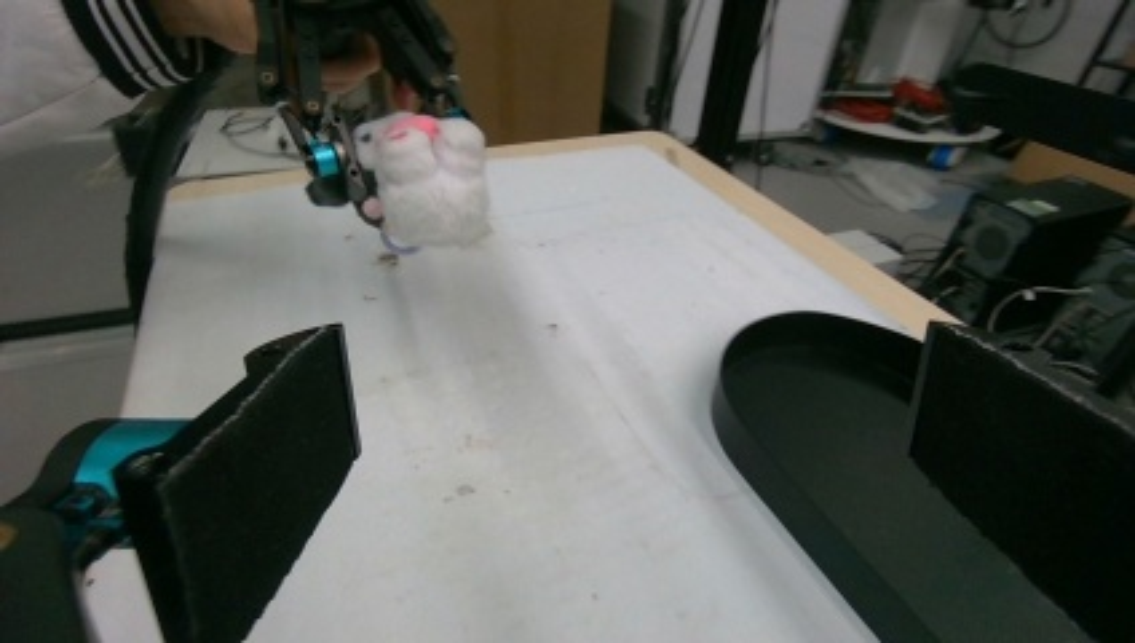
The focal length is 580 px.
Would a ruler show the small plush toy seen at (418, 151) as wider than 3.2 centimetres? (Y/N)
=> Y.
Range to the small plush toy seen at (418, 151)? Round it. Don't use digits.
=> Twenty-three centimetres.
